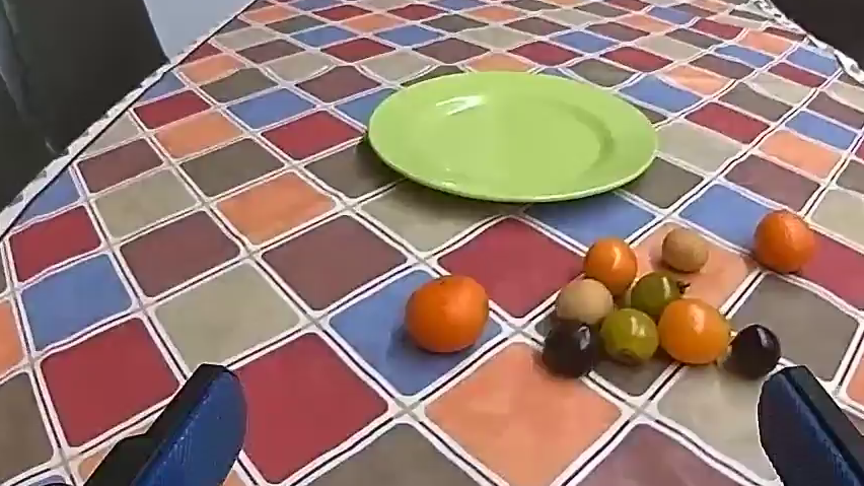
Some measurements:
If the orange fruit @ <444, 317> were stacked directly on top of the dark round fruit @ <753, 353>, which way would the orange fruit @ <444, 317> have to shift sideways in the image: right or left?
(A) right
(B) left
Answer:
A
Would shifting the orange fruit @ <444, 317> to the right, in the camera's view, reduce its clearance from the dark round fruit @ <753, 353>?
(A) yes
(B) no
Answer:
A
